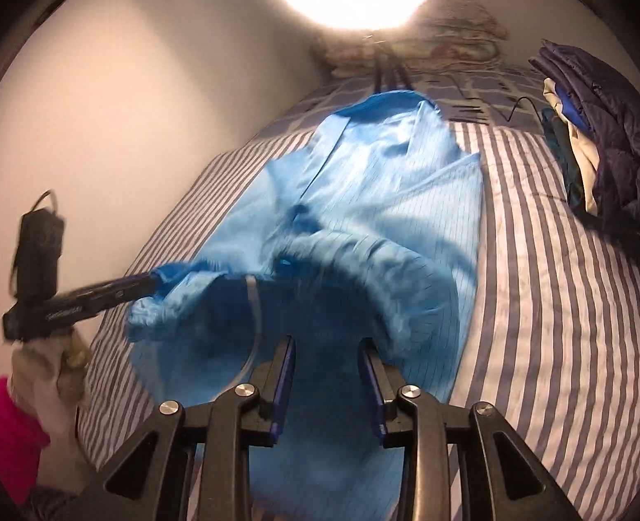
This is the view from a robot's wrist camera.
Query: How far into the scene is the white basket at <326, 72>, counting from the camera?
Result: I can't tell, because I don't see any white basket.
Query: What depth does the camera see the point at <305, 96> at?
Result: 0.838m from the camera.
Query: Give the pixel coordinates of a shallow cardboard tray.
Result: The camera can't see the shallow cardboard tray from here.
Query: Point to the white wall, then give the depth in meters.
Result: <134, 113>, 0.375m
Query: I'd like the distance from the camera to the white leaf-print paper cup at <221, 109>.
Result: I can't spot any white leaf-print paper cup.
